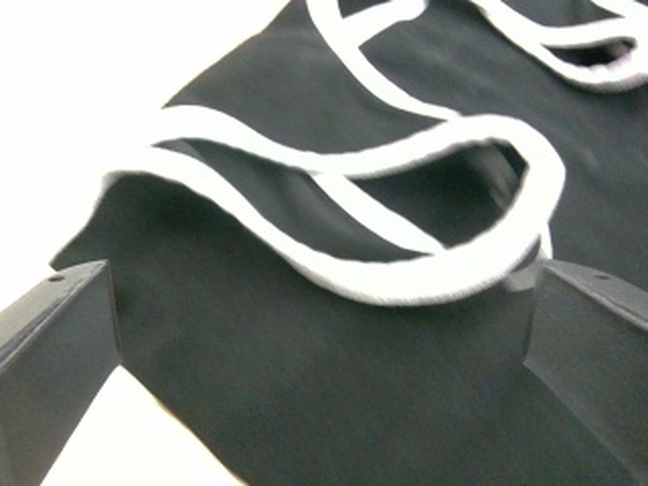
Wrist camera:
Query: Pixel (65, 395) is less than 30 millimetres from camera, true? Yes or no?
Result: No.
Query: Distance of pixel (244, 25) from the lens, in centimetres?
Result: 20.5 centimetres.
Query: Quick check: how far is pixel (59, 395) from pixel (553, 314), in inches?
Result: 3.6 inches.
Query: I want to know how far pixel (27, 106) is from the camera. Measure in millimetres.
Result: 162 millimetres.
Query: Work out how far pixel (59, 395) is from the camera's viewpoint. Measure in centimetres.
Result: 6.8 centimetres.
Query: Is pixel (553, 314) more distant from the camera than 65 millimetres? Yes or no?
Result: Yes.
